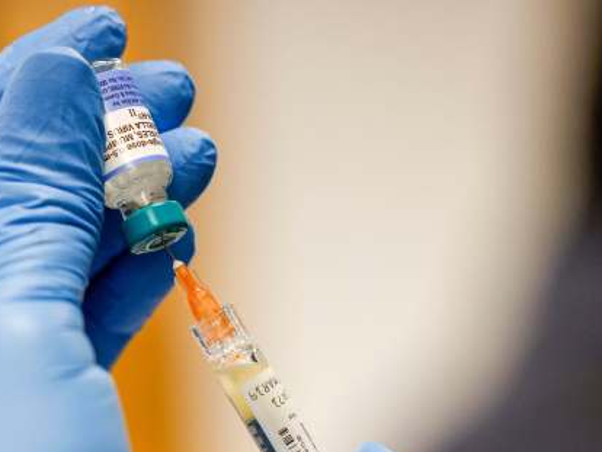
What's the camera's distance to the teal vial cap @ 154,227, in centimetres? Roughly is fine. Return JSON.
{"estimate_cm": 28}

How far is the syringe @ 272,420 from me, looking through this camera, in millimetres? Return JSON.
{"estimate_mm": 280}

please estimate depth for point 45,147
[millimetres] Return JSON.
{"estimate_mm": 284}

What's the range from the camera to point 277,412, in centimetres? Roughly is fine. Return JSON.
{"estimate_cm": 28}

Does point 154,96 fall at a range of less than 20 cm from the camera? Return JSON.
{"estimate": false}

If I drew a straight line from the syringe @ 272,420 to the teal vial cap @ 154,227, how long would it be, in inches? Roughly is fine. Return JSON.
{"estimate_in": 2}

